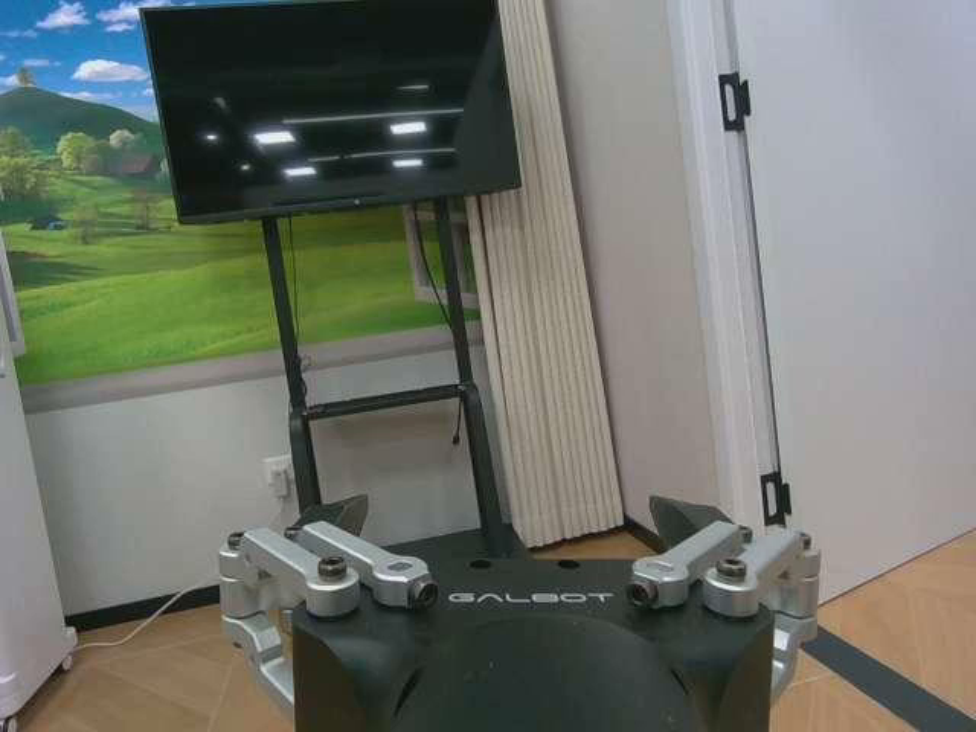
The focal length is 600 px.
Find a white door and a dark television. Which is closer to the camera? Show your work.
White door: pixel (863, 258), depth ~ 146.9 cm
Dark television: pixel (330, 99), depth ~ 164.6 cm
Comparison: 146.9 < 164.6
Closer: white door
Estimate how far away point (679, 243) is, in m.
1.465
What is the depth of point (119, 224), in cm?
178.0
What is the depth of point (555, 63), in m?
1.941
